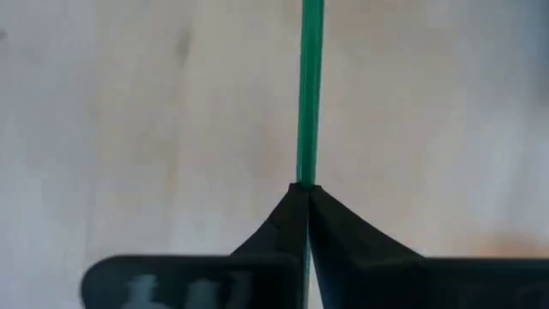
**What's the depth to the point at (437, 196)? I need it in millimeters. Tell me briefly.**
In camera coordinates, the point at (437, 196) has a depth of 191 millimeters.

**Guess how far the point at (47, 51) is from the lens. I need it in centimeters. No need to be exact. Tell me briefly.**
Relative to the camera, the point at (47, 51) sits at a depth of 14 centimeters.

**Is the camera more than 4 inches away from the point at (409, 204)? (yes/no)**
Yes

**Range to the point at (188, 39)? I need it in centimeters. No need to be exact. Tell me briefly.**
The camera sees the point at (188, 39) at a depth of 15 centimeters.

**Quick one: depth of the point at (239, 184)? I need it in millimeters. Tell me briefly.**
Measured from the camera, the point at (239, 184) is 163 millimeters away.

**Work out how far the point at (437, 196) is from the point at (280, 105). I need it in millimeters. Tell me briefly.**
The distance separating the point at (437, 196) and the point at (280, 105) is roughly 128 millimeters.

